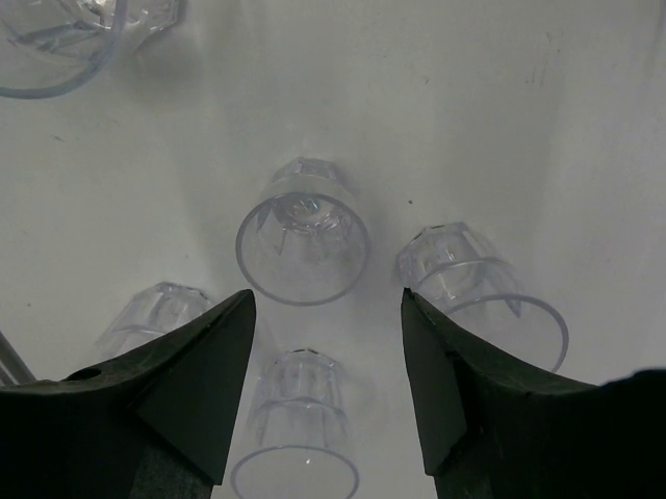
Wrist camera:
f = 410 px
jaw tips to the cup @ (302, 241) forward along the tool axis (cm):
9.5
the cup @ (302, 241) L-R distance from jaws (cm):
2.1 to the left
